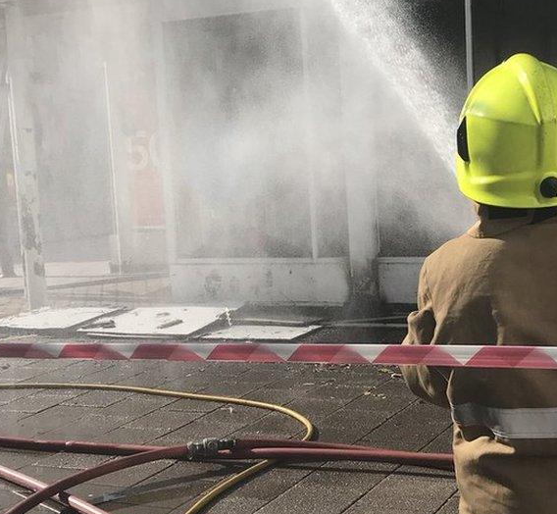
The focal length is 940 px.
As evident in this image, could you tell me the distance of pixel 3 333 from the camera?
956 cm

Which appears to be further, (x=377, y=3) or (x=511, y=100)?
(x=377, y=3)

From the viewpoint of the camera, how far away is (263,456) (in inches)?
192

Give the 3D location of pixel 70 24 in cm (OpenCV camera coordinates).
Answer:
(-241, -270, 1096)

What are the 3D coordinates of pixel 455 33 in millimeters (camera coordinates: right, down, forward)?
(1671, -2109, 8686)

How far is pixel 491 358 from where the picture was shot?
1870 mm

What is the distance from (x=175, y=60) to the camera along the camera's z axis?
9.97 meters

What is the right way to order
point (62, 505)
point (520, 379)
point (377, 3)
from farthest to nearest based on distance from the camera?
point (377, 3), point (62, 505), point (520, 379)

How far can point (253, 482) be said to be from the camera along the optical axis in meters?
4.71

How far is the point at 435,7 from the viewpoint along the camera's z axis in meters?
8.67

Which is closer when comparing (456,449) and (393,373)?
(456,449)

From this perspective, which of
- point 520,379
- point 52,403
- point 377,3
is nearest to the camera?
point 520,379

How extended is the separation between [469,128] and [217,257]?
801 cm

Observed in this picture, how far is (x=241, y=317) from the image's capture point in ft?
30.0

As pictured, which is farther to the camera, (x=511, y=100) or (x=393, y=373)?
(x=393, y=373)

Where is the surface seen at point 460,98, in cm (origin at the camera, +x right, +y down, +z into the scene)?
(176, -153, 891)

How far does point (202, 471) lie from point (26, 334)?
16.2 ft

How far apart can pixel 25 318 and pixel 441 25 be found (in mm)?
5151

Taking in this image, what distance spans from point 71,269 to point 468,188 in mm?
13170

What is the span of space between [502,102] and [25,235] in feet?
30.7

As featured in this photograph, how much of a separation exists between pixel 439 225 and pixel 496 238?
7.03m

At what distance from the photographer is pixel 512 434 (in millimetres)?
1860

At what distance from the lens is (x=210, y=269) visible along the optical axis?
9743 millimetres
